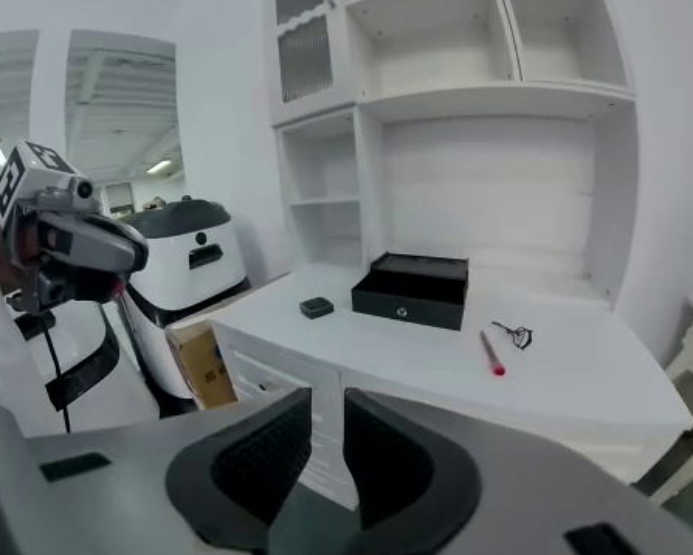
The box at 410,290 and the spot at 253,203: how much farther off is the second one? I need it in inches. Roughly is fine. about 22in
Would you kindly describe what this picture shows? A gripper faces a white desk with shelves, on which there are an open black box, a small dark square object, a red pen and a small black item, with white machines standing to the left.
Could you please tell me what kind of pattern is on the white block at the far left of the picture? Black-and-white square marker pattern
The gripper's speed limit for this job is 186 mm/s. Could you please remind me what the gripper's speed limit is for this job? The gripper's speed limit is 186 mm/s.
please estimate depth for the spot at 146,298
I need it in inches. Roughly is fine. about 29in
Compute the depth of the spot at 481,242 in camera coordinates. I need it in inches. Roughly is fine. about 29in
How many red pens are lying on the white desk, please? One
